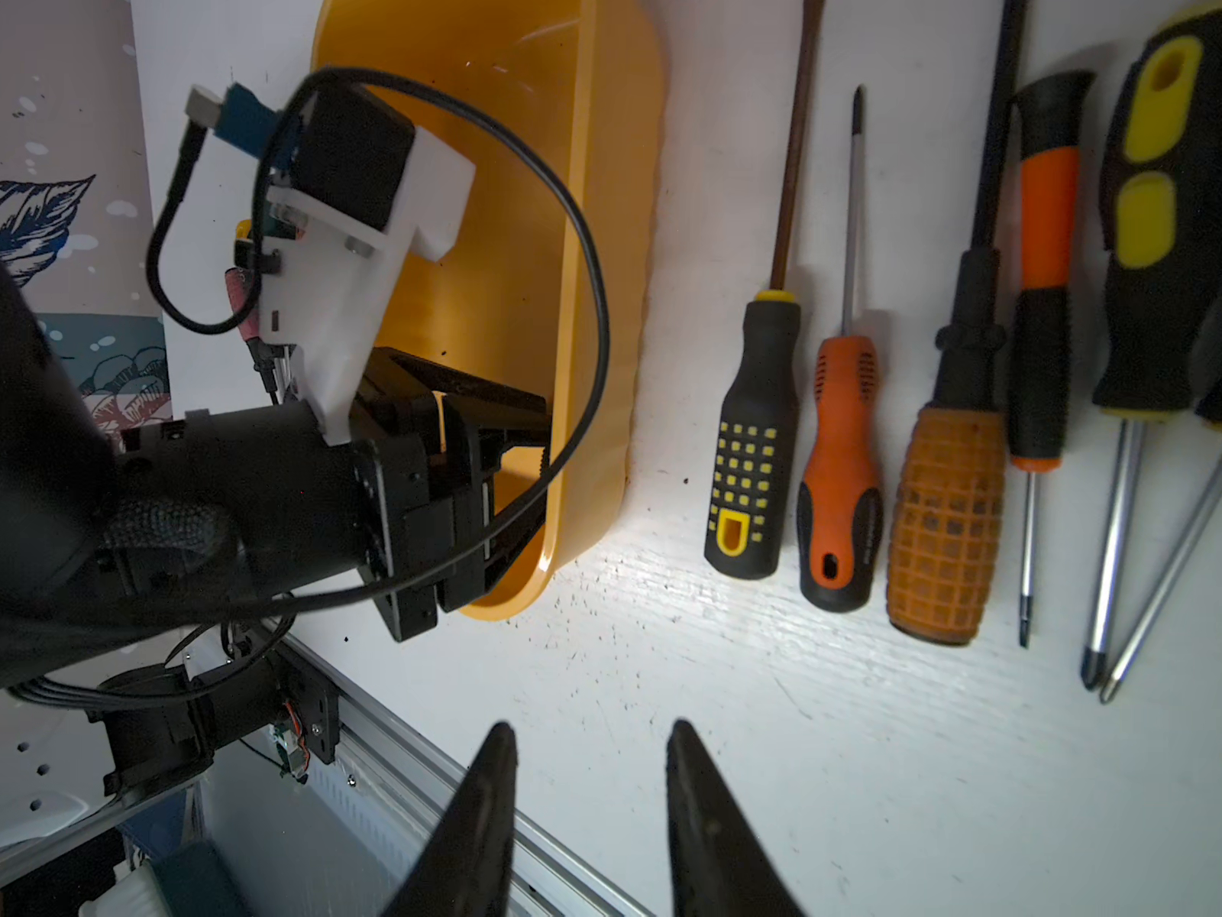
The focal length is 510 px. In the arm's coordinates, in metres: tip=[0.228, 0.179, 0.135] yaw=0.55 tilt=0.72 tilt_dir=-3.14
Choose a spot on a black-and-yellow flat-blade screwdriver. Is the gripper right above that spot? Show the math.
Black-and-yellow flat-blade screwdriver: at (752, 447)
Where the gripper would land: (767, 581)
Error right in the image ≈ -0.005 m
Error up in the image ≈ 0.044 m
Image right, in the arm's axes = (cos(yaw), sin(yaw)) = (cos(0.55), sin(0.55)) = (0.853, 0.523)
Image up, in the arm's axes = (-sin(yaw), cos(yaw)) = (-0.523, 0.853)
Move = error right * image right + error up * image up = -0.005 * (0.853, 0.523) + 0.044 * (-0.523, 0.853) = (-0.027, 0.035) m
Target = tip + move = (0.228, 0.179) + (-0.027, 0.035) = (0.201, 0.214) m
Distance to move = sqrt((-0.027)^2 + 0.035^2) = 0.044 m
Lined up (within 0.02 m)? 0.044 >= 0.02, so no
